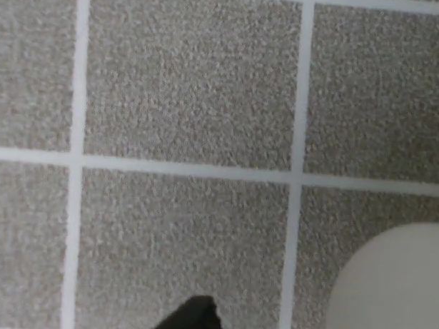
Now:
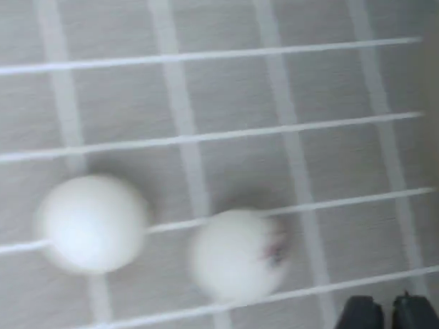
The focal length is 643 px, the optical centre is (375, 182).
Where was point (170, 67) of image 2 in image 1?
out of view
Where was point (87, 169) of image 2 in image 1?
out of view
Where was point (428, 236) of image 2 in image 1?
out of view
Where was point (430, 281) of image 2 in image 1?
out of view
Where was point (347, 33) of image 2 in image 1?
out of view
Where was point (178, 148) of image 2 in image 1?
out of view
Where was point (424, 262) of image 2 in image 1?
out of view
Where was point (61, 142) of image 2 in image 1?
out of view
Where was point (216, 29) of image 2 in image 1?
out of view
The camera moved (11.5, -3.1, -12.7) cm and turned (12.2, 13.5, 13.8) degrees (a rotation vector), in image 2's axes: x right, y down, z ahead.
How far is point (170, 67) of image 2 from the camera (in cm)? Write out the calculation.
Match in image 1: out of view, so can't triangulate
Depth ≈ 29.5 cm
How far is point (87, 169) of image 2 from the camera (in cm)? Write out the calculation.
Match in image 1: out of view, so can't triangulate
Depth ≈ 27.8 cm
